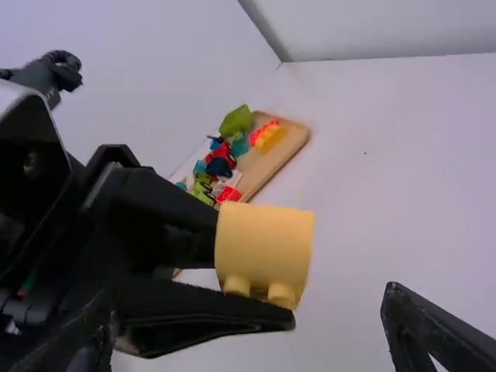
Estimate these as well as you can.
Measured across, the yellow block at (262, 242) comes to 3 centimeters.
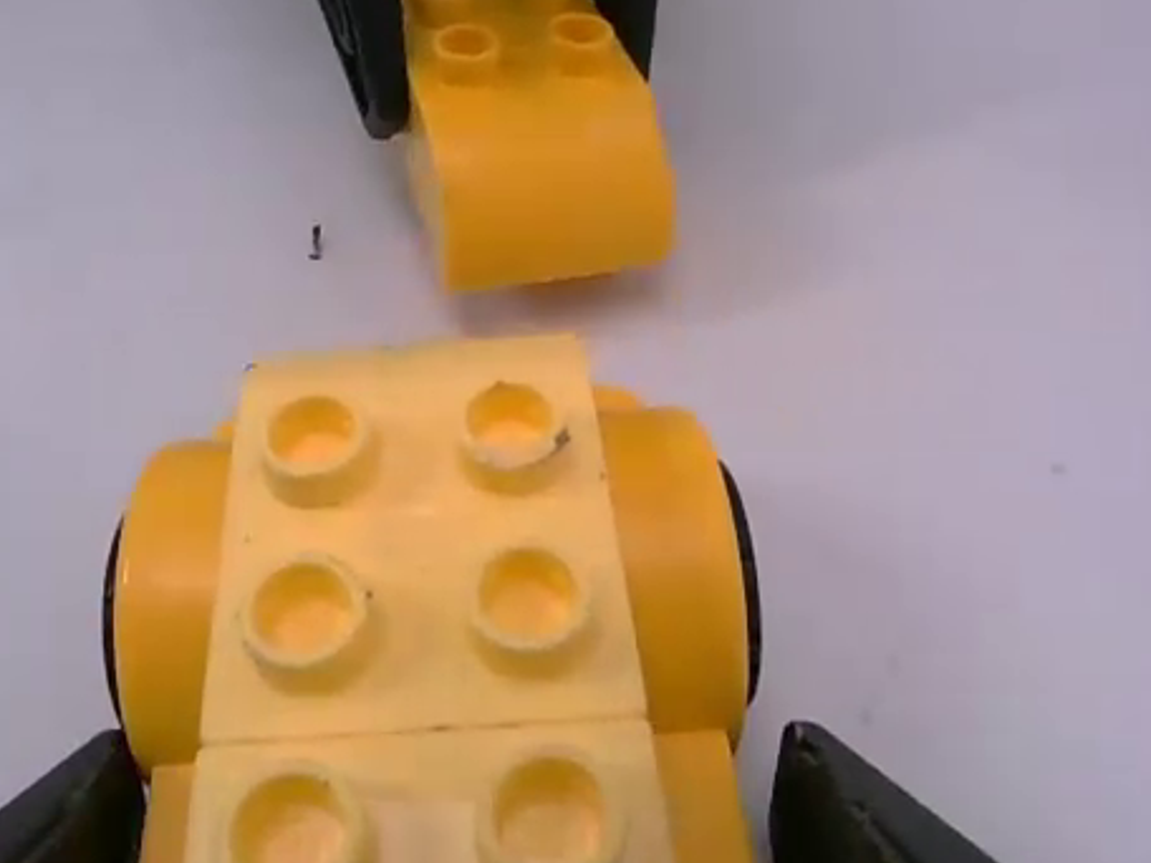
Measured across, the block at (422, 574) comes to 3 centimeters.
